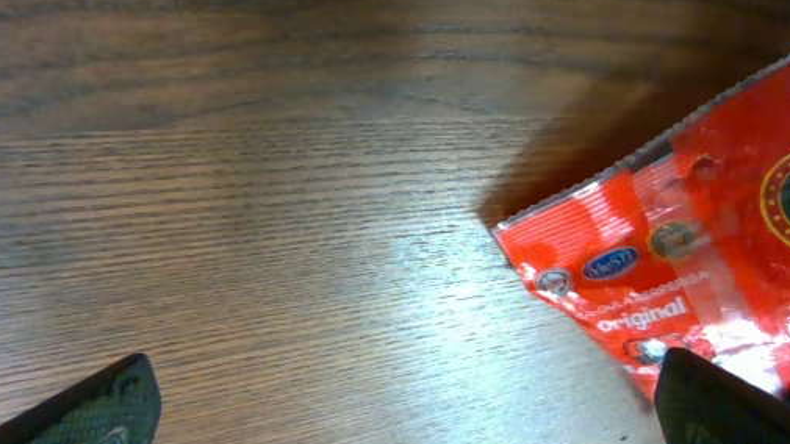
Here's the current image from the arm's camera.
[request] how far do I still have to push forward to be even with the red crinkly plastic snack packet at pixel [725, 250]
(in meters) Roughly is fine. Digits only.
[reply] 0.04
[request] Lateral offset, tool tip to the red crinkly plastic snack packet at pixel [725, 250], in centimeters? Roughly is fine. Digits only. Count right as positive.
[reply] 8
